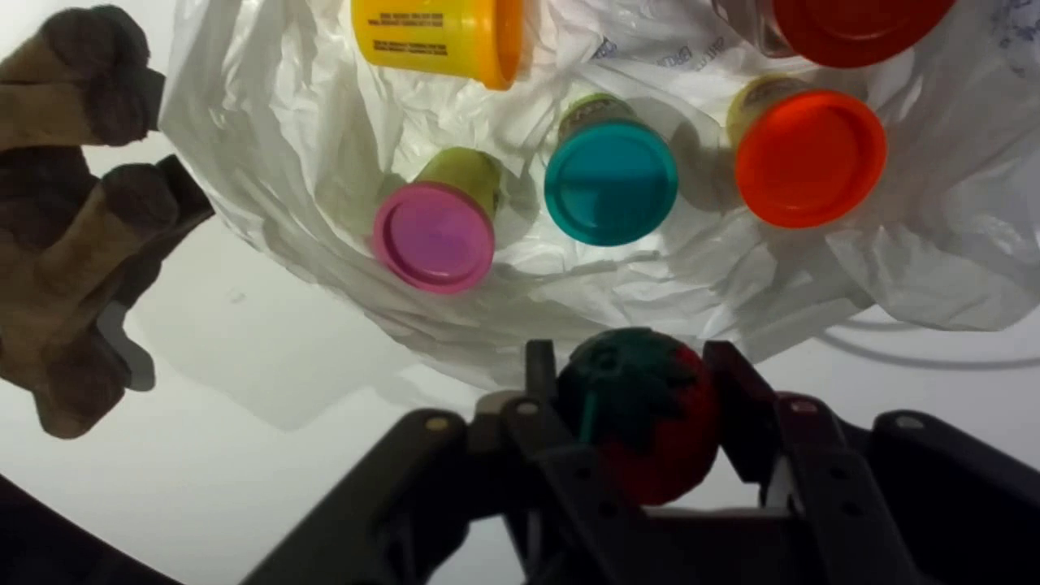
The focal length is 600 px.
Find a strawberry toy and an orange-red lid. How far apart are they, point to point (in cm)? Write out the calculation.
Strawberry toy: at (637, 405), depth ≈ 13.4 cm
Orange-red lid: at (847, 33), depth ≈ 14.5 cm
Offset in the image plane ≈ 10.3 cm
Depth offset = 14.5 - 13.4 = 1.1 cm
Distance = √(offset in the image plane² + depth offset²) = √(10.3² + 1.1²) = 10.4 cm
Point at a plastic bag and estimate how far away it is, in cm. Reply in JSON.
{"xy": [305, 128], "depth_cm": 25.7}
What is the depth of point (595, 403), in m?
0.13
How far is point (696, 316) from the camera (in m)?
0.29
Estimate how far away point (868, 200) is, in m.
0.23
